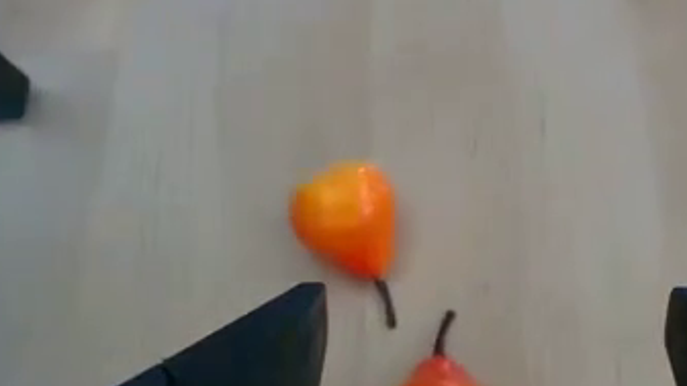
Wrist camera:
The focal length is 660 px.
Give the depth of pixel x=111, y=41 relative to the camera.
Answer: about 26.0 cm
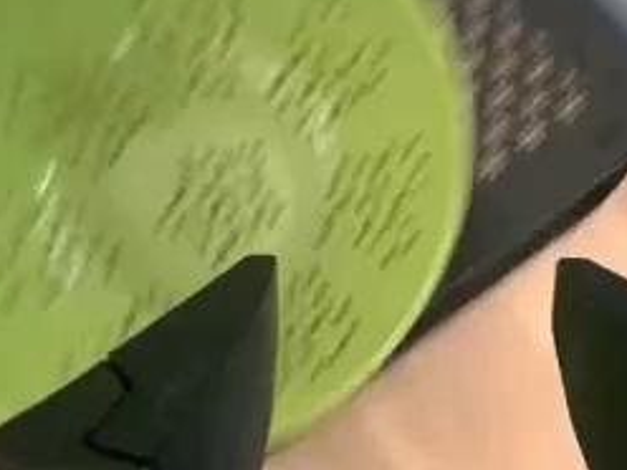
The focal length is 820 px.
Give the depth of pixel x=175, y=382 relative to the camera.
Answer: about 7.2 cm
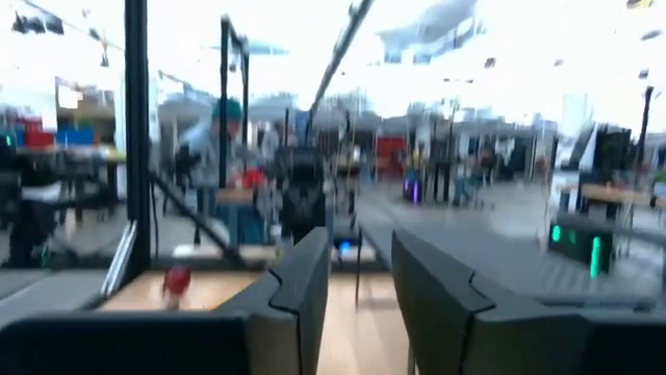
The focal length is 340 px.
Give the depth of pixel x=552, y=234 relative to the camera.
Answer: about 326.2 cm
